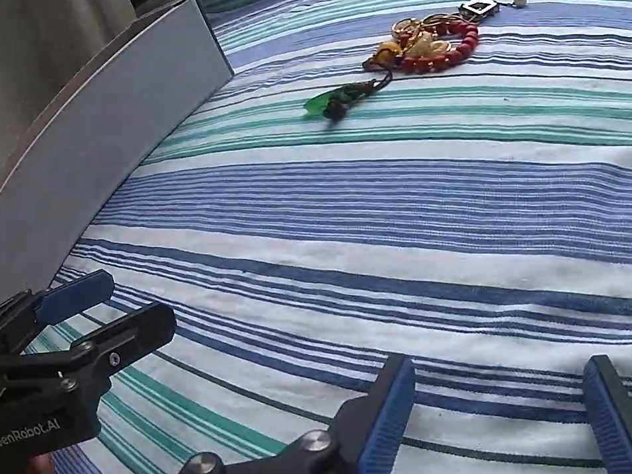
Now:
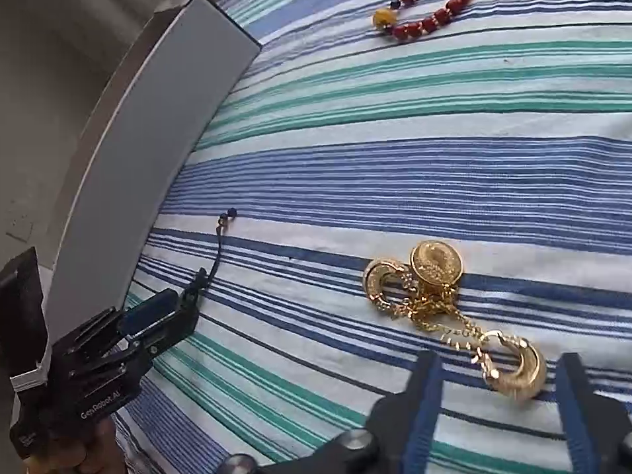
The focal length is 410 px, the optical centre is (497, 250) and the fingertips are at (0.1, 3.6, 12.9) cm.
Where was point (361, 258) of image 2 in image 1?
[338, 271]
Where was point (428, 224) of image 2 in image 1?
[426, 237]
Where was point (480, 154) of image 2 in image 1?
[484, 175]
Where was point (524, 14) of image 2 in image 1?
[521, 65]
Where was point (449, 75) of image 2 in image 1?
[446, 108]
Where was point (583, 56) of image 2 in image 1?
[582, 101]
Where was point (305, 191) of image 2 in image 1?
[272, 205]
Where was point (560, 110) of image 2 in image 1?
[565, 141]
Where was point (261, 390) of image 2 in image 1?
[187, 428]
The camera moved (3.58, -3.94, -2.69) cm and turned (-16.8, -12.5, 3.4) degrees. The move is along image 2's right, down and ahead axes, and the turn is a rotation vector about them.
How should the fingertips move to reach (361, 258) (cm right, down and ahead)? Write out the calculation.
Match in image 1: (338, 271)
Lens distortion: small
With the camera's turn undone = (338, 271) rotated by (16.8, 12.5, -3.4) degrees = (430, 157)
Shift in y = 157 - 258 = -101 px
Pixels from centre = 157 - 250 = -93 px
Depth = (focal length · move down - pixels from centre · move ahead) / shift = (410 · (-3.94) - (-93) · (-2.69)) / (-101) = (-1615.4 - 250.17) / (-101) = -1865.57 / (-101) = 18.5 cm
Right of the camera ≈ -6.4 cm
Down from the camera ≈ 0.3 cm
From the fingertips = (right, down, depth) - fingertips = (-6.4, 0.3, 18.5) - (0.1, 3.6, 12.9) = (-6.5, -3.3, 5.6) cm
Between the fingers? no
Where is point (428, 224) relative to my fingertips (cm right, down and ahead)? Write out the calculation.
Match in image 1: (426, 237)
Lens distortion: small
With the camera's turn undone = (426, 237) rotated by (16.8, 12.5, -3.4) degrees = (511, 114)
Shift in y = 114 - 224 = -110 px
Pixels from centre = 114 - 250 = -136 px
Depth = (focal length · move down - pixels from centre · move ahead) / shift = (410 · (-3.94) - (-136) · (-2.69)) / (-110) = (-1615.4 - 365.84) / (-110) = -1981.24 / (-110) = 18.0 cm
Right of the camera = (x - centre x) · depth / focal length = (428 - 497) · 18.0 / 410 = -3.0 cm
Down from the camera = (y - centre y) · depth / focal length = (224 - 250) · 18.0 / 410 = -1.1 cm
From the fingertips = (right, down, depth) - fingertips = (-3.0, -1.1, 18.0) - (0.1, 3.6, 12.9) = (-3.1, -4.7, 5.1) cm
Between the fingers? no
